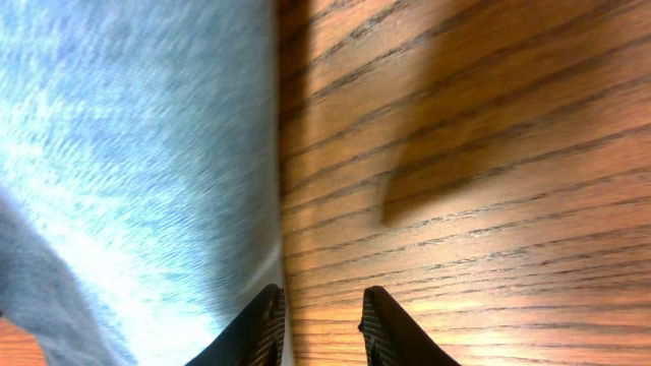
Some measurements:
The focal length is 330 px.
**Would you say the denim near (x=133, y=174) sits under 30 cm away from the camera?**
yep

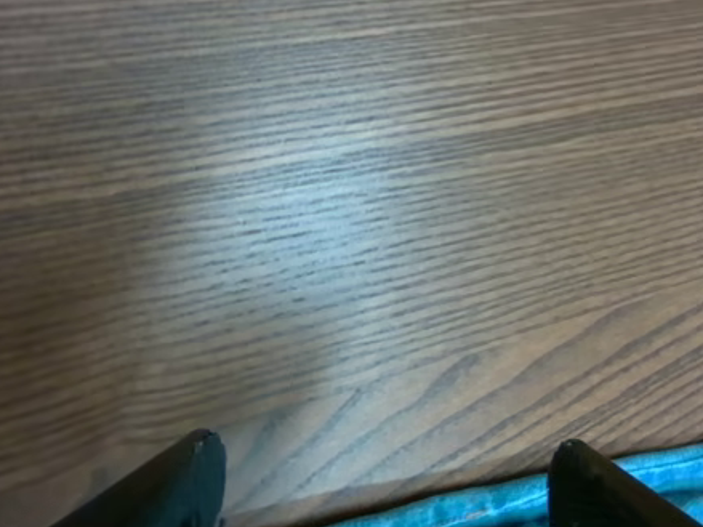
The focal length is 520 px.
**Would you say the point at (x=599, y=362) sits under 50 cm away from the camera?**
yep

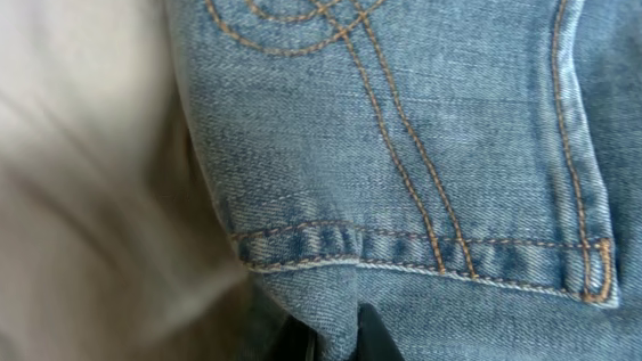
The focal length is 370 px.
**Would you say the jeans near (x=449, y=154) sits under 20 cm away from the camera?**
yep

